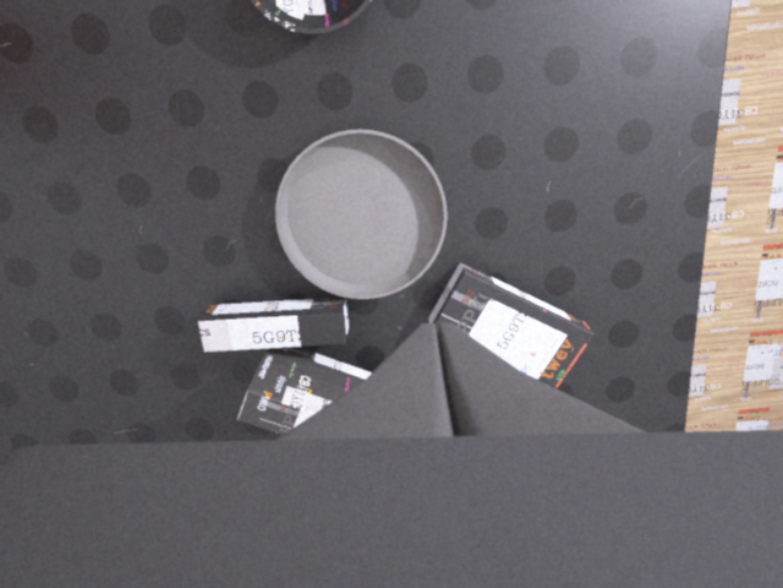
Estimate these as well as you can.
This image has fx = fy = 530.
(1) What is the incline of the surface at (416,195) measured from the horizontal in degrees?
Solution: 0
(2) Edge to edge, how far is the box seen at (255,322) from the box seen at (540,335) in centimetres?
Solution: 6.6
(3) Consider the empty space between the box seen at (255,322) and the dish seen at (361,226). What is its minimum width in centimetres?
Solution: 0.8
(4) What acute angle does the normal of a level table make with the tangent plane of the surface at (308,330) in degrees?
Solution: 90
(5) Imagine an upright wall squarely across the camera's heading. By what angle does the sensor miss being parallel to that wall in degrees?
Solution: 69
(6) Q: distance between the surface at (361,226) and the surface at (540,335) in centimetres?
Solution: 16.2
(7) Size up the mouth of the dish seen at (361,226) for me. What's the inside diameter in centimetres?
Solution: 12.0
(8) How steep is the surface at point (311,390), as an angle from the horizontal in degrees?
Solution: 90
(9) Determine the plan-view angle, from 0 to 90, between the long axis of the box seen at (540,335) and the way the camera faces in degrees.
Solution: 63
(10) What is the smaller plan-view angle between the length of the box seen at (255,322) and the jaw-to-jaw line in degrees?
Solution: 2
